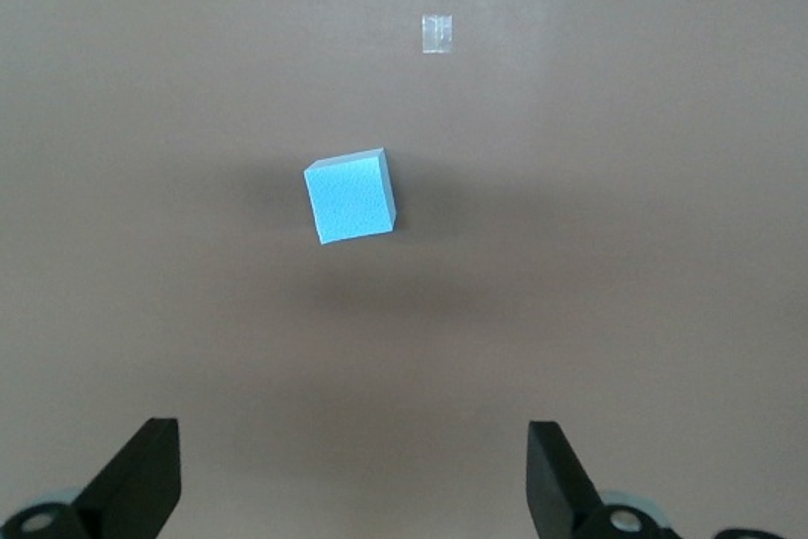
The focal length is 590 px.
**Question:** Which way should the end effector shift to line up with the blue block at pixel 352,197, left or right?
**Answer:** Left

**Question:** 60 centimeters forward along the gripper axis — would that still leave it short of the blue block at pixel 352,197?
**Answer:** No

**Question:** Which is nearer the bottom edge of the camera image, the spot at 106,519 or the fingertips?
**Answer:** The spot at 106,519

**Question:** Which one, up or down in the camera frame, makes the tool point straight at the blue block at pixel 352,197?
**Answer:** Up

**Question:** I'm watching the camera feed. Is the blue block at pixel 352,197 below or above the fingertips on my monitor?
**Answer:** Above

